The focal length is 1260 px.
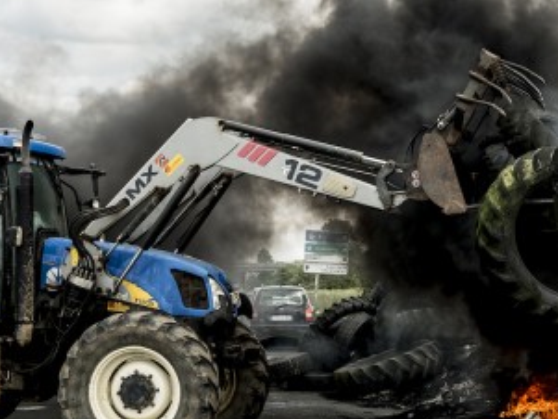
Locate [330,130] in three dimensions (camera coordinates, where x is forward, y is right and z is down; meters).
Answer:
(18.85, 0.77, -1.17)

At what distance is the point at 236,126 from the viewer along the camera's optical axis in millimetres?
11934

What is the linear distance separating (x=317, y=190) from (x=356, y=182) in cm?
36

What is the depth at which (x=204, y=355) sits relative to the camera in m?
10.3

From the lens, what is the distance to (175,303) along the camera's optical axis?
11.2m

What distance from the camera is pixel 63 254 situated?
11245 millimetres

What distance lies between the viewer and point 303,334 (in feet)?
65.9

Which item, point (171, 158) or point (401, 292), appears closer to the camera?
point (171, 158)

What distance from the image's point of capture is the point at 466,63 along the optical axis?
17.1 m

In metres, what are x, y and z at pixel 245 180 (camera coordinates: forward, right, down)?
(17.45, -0.46, -0.40)

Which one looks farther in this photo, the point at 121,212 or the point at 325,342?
the point at 325,342

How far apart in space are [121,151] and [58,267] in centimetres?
1071

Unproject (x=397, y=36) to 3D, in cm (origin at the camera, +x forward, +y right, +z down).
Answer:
(1821, 171, -249)

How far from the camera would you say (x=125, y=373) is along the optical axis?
1048 cm

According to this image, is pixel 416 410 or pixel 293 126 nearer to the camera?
pixel 416 410

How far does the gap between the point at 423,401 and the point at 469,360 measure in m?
0.75

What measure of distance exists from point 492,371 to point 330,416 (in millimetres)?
2677

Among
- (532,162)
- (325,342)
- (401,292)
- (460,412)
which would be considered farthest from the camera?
(325,342)

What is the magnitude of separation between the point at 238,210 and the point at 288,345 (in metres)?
2.39

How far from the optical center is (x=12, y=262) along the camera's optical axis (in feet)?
36.5

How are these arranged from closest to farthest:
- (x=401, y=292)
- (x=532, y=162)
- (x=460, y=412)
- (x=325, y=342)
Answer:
1. (x=532, y=162)
2. (x=460, y=412)
3. (x=401, y=292)
4. (x=325, y=342)

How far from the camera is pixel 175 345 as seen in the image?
1029cm

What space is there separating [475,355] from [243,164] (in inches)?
179
